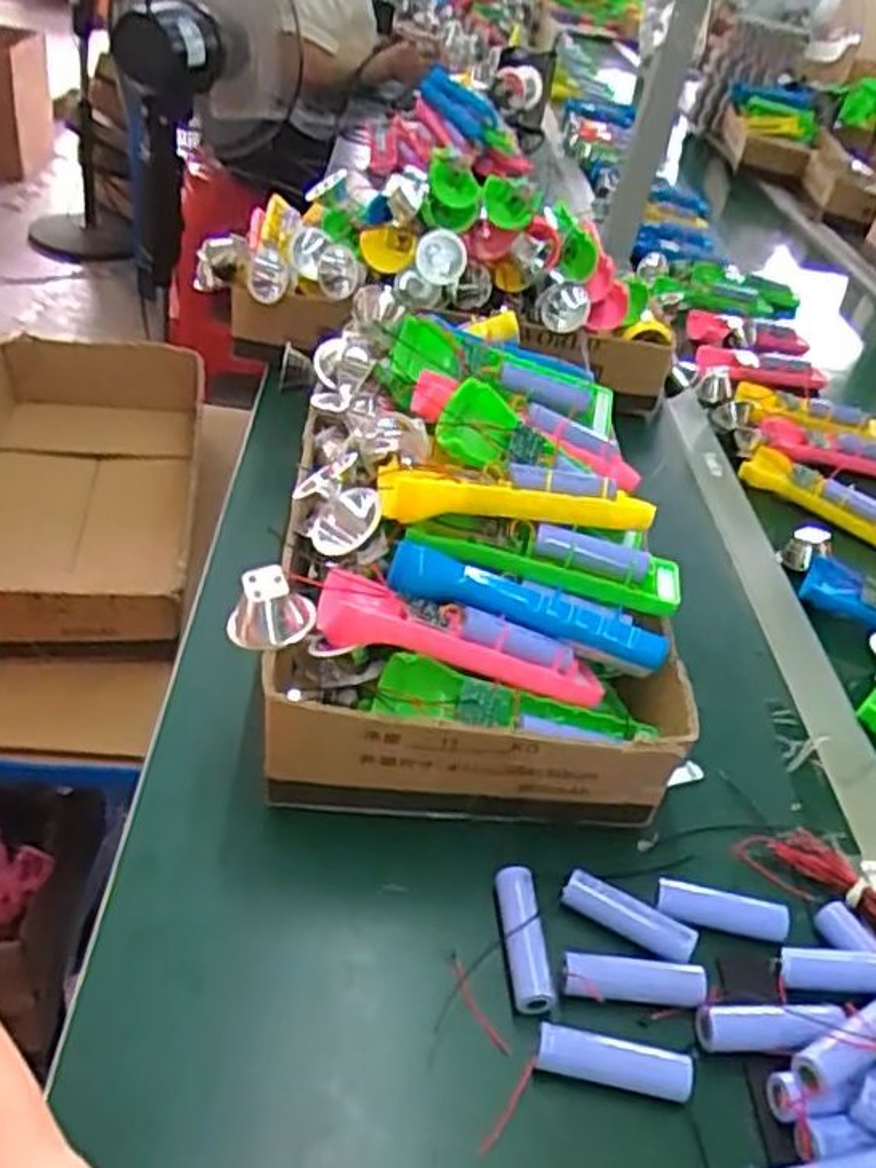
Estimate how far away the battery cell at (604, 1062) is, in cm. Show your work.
Opposite edges: (537, 1045), (693, 1081)
True size ~ 6.8 cm
Size in the image = sqrt((693 - 537)**2 + (1081 - 1045)**2) = 160 px
Focal length ~ 900 px
Depth = focal length * true size / size in the image = 900 * 6.8 / 160 = 38.2 cm
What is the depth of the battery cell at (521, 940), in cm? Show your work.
Opposite edges: (512, 865), (537, 1015)
True size ~ 7.1 cm
Size in the image = sqrt((537 - 512)**2 + (1015 - 865)**2) = 152 px
Depth = focal length * true size / size in the image = 900 * 7.1 / 152 = 42.0 cm
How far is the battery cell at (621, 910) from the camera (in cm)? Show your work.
Opposite edges: (565, 883), (693, 953)
True size ~ 7.1 cm
Size in the image = sqrt((693 - 565)**2 + (953 - 883)**2) = 146 px
Depth = focal length * true size / size in the image = 900 * 7.1 / 146 = 43.8 cm
